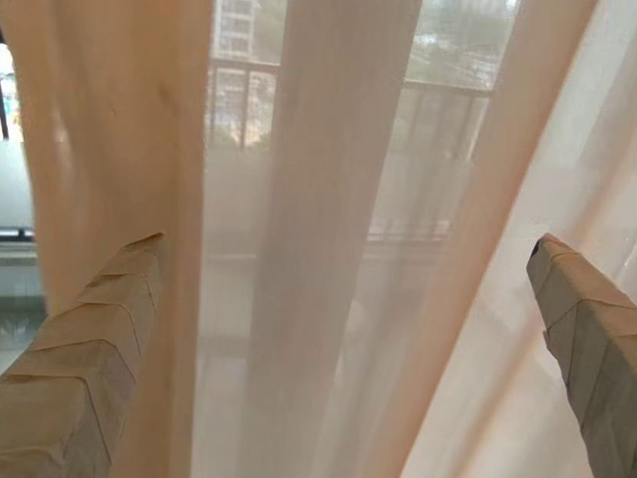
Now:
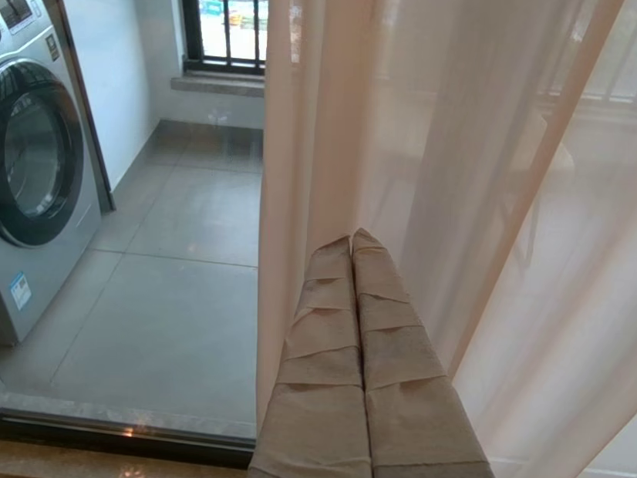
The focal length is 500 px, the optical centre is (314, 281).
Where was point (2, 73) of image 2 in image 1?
out of view
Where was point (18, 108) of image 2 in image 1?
out of view
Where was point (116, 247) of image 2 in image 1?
out of view
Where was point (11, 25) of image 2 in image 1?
out of view
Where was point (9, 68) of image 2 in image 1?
out of view
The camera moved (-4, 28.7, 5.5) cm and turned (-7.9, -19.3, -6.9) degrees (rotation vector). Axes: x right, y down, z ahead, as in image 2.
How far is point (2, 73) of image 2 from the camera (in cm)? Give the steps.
Match in image 1: out of view, so can't triangulate
Depth by eye ≈ 98.8 cm
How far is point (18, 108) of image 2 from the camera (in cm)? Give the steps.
Match in image 1: out of view, so can't triangulate
Depth by eye ≈ 104.4 cm
